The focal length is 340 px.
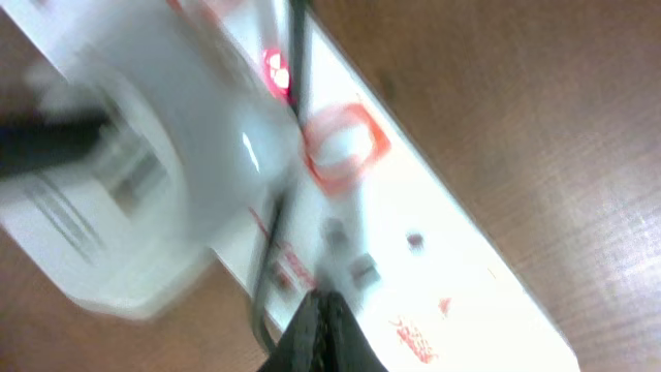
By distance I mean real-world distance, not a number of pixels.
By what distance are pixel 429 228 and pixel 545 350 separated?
48mm

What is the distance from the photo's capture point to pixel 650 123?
0.297ft

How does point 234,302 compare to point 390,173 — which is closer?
point 390,173

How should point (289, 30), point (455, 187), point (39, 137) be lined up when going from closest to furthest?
point (39, 137) < point (289, 30) < point (455, 187)

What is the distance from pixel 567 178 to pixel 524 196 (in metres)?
0.013

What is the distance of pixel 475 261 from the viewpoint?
0.295ft

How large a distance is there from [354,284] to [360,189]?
0.027 meters

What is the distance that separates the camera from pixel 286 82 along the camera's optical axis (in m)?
0.087

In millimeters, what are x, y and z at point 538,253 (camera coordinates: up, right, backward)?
(-22, 66, -105)

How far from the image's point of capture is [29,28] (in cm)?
9.5

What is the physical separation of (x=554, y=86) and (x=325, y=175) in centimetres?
6.8

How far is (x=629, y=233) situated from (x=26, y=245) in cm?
15.7

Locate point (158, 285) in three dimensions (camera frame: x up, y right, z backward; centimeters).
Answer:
(-2.2, -3.6, -7.2)

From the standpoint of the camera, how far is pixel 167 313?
0.150 meters

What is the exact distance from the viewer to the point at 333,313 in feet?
0.253

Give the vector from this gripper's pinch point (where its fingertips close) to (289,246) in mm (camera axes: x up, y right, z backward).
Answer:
(17, -11, -2)

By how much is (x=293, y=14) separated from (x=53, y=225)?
0.238ft

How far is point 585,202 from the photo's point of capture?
0.098 meters

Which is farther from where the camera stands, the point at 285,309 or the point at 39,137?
the point at 285,309

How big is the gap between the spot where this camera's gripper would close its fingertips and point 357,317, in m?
0.009

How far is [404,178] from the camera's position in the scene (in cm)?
8.8

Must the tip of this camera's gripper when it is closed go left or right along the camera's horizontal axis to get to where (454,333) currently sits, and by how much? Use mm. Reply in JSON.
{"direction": "right", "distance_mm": 36}

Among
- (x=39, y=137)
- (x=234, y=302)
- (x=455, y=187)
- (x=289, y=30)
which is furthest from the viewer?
(x=234, y=302)

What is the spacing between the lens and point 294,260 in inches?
3.83

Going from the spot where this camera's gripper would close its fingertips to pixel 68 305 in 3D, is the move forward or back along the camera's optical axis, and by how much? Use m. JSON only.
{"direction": "forward", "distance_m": 0.070}

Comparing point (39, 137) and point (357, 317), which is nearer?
point (39, 137)

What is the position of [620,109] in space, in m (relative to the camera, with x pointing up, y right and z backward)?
(0.021, 0.080, -0.091)
